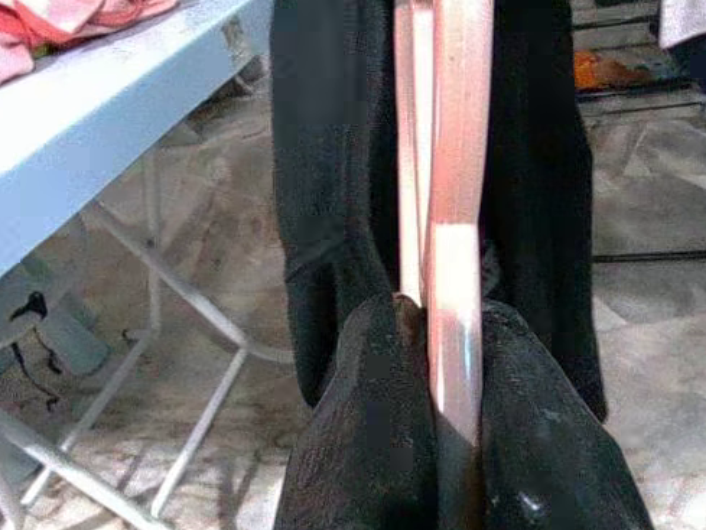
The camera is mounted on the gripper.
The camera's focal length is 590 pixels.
> Compared with pixel <508, 381>, is pixel <113, 113> closer to the camera? Return a boolean.
false
> I'd like the distance from the camera to pixel <449, 368>. (Unit: centimetres)
approximately 6.9cm
> Tell me by how much pixel <267, 474> is farther from the camera than pixel <184, 103>. (Unit: centimetres)
approximately 52.4cm
> Which is nearest the camera out of pixel <253, 526> and pixel <129, 136>?
pixel <129, 136>
> Estimate the real-world distance between pixel <267, 474> and pixel <129, 136>. (Unit: centimetres)
approximately 72.1cm
